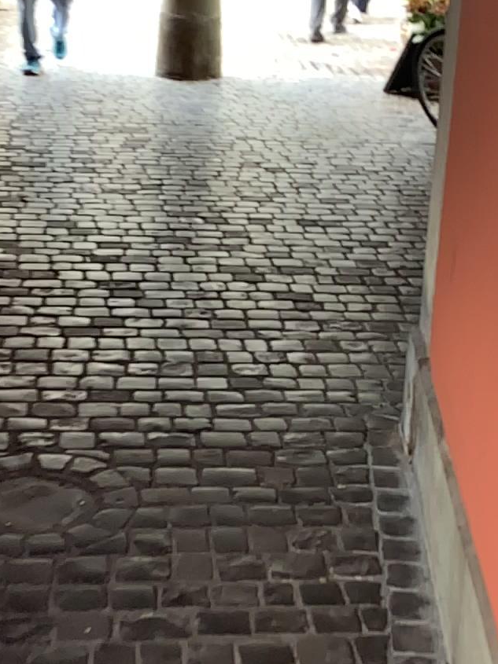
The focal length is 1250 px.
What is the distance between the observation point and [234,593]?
2.46 m

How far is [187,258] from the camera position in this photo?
4.48 m

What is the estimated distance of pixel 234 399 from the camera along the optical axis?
3.32 meters

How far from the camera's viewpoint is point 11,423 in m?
3.10

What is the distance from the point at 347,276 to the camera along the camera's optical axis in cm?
438

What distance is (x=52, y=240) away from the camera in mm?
4587

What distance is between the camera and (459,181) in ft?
7.21

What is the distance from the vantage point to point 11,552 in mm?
2553

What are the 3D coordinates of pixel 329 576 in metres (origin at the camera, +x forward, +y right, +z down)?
(2.54, 0.16, 0.49)

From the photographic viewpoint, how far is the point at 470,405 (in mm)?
2103
